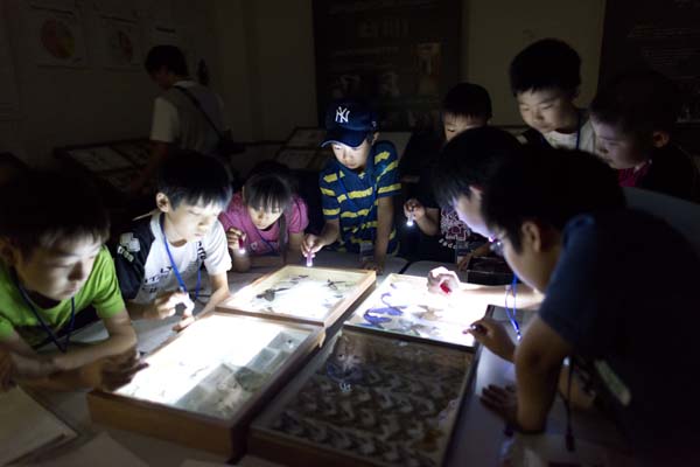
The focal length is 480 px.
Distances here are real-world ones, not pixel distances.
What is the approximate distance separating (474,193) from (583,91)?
2.78 metres

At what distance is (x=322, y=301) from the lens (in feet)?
5.50

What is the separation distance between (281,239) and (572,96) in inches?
54.8

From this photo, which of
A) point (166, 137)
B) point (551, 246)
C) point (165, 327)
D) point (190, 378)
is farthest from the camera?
point (166, 137)

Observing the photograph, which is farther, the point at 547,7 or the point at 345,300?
the point at 547,7

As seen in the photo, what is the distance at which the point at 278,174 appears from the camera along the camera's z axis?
2123 mm

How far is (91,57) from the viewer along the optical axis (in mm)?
3264

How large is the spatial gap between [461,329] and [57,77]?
302cm

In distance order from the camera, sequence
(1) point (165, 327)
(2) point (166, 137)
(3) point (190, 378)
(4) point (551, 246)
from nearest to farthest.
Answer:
(4) point (551, 246), (3) point (190, 378), (1) point (165, 327), (2) point (166, 137)

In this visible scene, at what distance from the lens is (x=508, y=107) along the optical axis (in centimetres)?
371

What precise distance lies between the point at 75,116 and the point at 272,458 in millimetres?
3029

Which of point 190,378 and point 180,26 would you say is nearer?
point 190,378

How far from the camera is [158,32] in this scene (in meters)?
3.77

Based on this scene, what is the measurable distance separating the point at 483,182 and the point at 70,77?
119 inches

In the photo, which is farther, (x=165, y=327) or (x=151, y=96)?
(x=151, y=96)

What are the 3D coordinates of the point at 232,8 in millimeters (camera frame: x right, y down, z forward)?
(-1072, -2053, 4371)

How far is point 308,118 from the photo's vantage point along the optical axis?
4.39 m

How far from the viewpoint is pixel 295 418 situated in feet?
3.56

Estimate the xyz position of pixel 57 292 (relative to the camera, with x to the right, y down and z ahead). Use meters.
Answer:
(-0.75, 0.15, 1.22)

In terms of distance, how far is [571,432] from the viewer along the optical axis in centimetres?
98

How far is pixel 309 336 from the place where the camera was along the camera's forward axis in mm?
1371

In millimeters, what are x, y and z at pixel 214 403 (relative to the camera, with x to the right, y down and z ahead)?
(-328, 410, 1155)

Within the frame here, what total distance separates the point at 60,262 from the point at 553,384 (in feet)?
3.80
